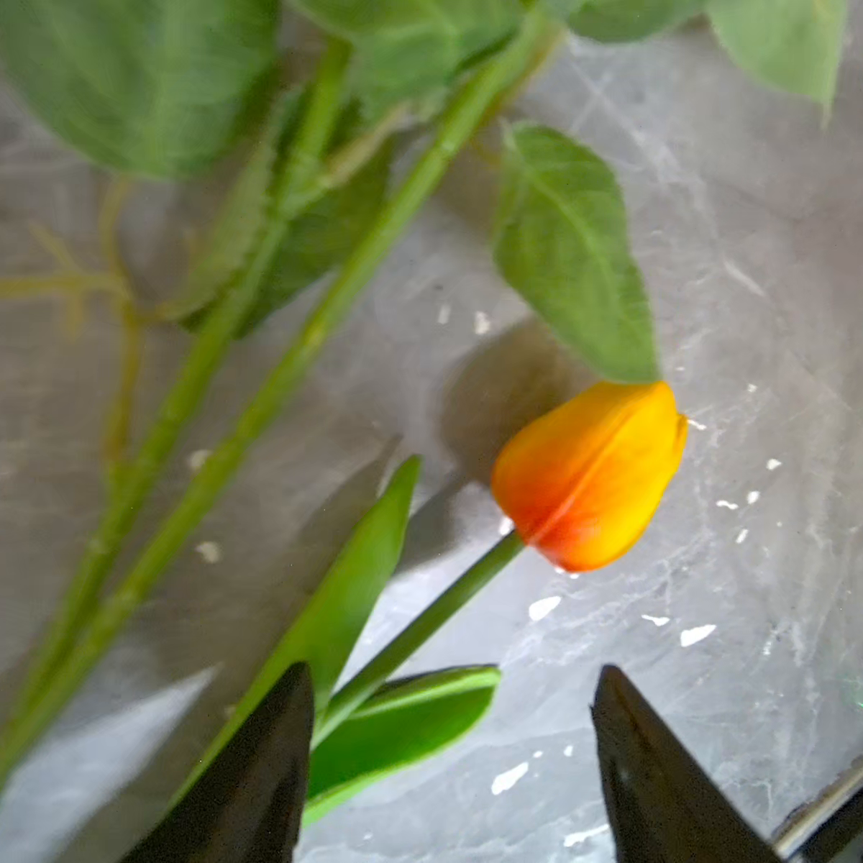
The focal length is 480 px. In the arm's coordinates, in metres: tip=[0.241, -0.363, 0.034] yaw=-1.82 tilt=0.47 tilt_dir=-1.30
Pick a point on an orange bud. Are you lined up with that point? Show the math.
Orange bud: at (584, 472)
Where the gripper would land: (401, 610)
Gap right in the image: about 0.033 m
Gap up in the image: about 0.037 m
Image right, in the arm's axes = (cos(yaw), sin(yaw)) = (cos(-1.82), sin(-1.82)) = (-0.247, -0.969)
Image up, in the arm's axes = (-sin(yaw), cos(yaw)) = (0.969, -0.247)
Move = gap right * image right + gap up * image up = 0.033 * (-0.247, -0.969) + 0.037 * (0.969, -0.247) = (0.028, -0.041) m
Target = tip + move = (0.241, -0.363) + (0.028, -0.041) = (0.269, -0.404) m
Length of the move = sqrt(0.028^2 + (-0.041)^2) = 0.050 m
Lined up (within 0.02 m)? 0.050 >= 0.02, so no
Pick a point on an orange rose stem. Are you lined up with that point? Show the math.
Orange rose stem: at (474, 580)
Where the gripper would land: (401, 610)
Gap right in the image: about 0.020 m
Gap up in the image: about 0.004 m
Image right, in the arm's axes = (cos(yaw), sin(yaw)) = (cos(-1.82), sin(-1.82)) = (-0.247, -0.969)
Image up, in the arm's axes = (-sin(yaw), cos(yaw)) = (0.969, -0.247)
Move = gap right * image right + gap up * image up = 0.020 * (-0.247, -0.969) + 0.004 * (0.969, -0.247) = (-0.001, -0.020) m
Target = tip + move = (0.241, -0.363) + (-0.001, -0.020) = (0.240, -0.383) m
Length of the move = sqrt((-0.001)^2 + (-0.020)^2) = 0.02002 m
Lined up (within 0.02 m)? 0.02002 >= 0.02, so no
